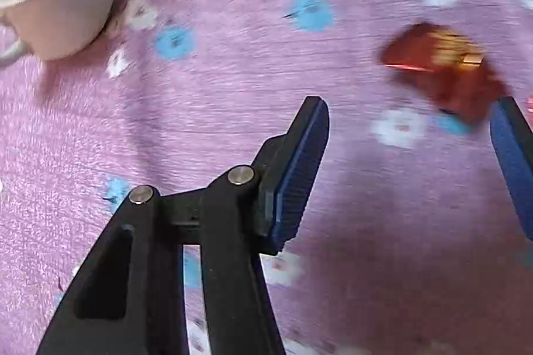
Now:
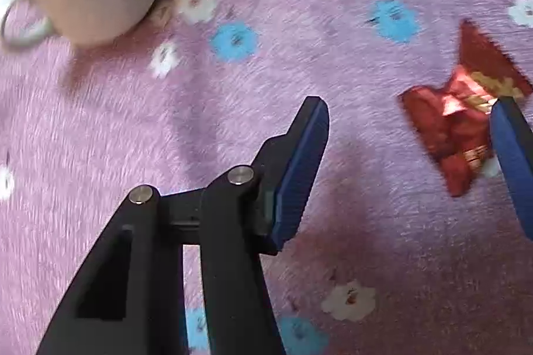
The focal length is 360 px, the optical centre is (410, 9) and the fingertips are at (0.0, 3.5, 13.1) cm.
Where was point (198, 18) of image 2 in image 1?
[143, 26]
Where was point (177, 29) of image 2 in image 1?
[126, 37]
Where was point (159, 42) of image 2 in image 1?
[113, 50]
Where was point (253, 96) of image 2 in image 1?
[189, 89]
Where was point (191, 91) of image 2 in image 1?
[139, 89]
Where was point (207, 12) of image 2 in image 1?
[151, 20]
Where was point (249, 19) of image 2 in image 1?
[186, 23]
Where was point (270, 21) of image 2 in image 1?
[203, 23]
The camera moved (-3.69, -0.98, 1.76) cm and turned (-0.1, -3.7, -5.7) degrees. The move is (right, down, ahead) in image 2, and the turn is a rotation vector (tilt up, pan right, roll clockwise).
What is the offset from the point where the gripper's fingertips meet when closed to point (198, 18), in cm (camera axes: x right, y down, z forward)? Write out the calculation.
Match in image 1: (143, 26)
Lens distortion: too large to triangulate
Depth ≈ 15.6 cm
Right of the camera ≈ -10.5 cm
Down from the camera ≈ 0.4 cm
From the fingertips = (right, down, depth) - fingertips = (-10.5, 0.4, 15.6) - (0.0, 3.5, 13.1) = (-10.5, -3.1, 2.5) cm
Would the fingertips close on that exact spot? no
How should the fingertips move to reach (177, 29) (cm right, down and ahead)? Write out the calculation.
Match in image 1: (126, 37)
Lens distortion: too large to triangulate
Depth ≈ 14.6 cm
Right of the camera ≈ -11.2 cm
Down from the camera ≈ 0.9 cm
From the fingertips = (right, down, depth) - fingertips = (-11.2, 0.9, 14.6) - (0.0, 3.5, 13.1) = (-11.2, -2.6, 1.5) cm
Would the fingertips close on that exact spot? no
